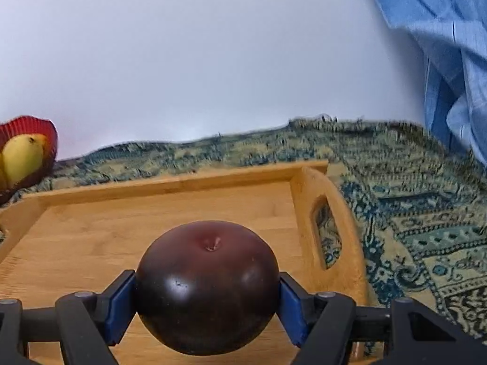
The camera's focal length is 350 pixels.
Relative to the glossy dark brown fruit @ [206, 286], the wooden tray @ [68, 241] is on the left in the image.
toward the glossy dark brown fruit @ [206, 286], the camera-relative depth direction for the wooden tray @ [68, 241]: closer
